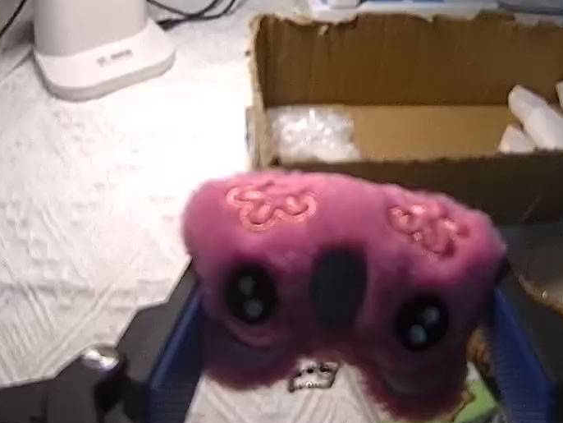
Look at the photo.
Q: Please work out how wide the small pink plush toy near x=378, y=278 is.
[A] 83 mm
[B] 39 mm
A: B
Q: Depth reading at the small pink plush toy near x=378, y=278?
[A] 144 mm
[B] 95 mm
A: B
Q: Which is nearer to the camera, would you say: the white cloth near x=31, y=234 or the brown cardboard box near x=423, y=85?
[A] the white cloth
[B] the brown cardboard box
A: A
